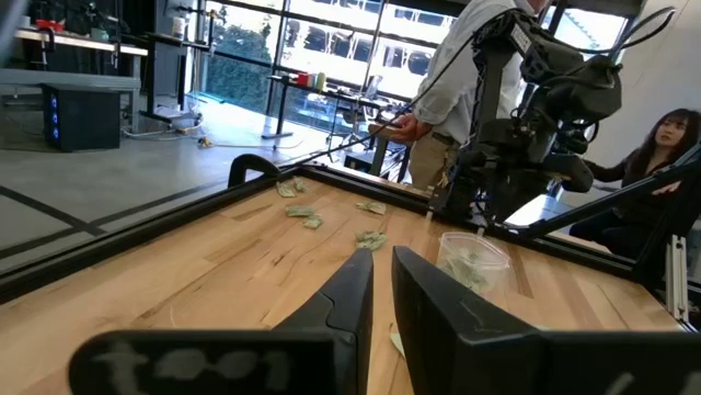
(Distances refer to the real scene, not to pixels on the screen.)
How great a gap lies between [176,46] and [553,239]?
4141 millimetres

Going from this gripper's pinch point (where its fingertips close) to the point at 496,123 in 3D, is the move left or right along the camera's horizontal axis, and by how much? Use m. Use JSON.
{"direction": "right", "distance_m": 0.188}

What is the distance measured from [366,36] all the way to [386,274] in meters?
3.788

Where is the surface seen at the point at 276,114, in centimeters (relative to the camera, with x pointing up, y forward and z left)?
(105.3, 430.3, 93.0)

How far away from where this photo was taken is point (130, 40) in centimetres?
354.4

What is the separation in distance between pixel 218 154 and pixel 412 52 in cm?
234.3

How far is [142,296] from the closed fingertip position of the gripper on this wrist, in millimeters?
326

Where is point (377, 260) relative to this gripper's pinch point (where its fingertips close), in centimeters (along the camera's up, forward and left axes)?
(-6.7, 41.2, -2.5)

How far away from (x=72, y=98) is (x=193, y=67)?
1634 millimetres

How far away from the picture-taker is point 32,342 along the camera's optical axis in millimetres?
272

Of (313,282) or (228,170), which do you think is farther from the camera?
(228,170)

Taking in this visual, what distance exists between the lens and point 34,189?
2273 mm

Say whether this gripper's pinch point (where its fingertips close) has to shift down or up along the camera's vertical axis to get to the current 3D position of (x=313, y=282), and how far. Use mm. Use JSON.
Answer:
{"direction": "down", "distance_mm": 80}

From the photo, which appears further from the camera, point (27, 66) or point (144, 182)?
point (27, 66)

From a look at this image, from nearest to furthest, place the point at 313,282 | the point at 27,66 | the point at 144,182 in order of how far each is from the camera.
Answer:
the point at 313,282, the point at 144,182, the point at 27,66

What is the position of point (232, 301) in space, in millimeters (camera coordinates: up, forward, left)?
(-104, 368, 126)

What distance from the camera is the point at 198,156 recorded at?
3604 mm

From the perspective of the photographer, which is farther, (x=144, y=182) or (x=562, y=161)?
(x=144, y=182)

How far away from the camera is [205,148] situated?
152.76 inches

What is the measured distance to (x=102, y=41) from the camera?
329.3 centimetres

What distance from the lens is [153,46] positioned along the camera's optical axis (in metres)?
3.586

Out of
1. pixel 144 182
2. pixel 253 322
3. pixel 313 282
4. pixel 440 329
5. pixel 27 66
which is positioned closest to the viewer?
pixel 440 329

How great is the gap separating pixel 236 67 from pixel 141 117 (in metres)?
1.203

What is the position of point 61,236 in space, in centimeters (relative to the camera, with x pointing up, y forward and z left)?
(-18.7, 188.0, 156.3)

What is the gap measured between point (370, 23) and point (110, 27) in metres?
2.621

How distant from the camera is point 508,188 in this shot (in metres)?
0.495

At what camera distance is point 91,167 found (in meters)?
2.802
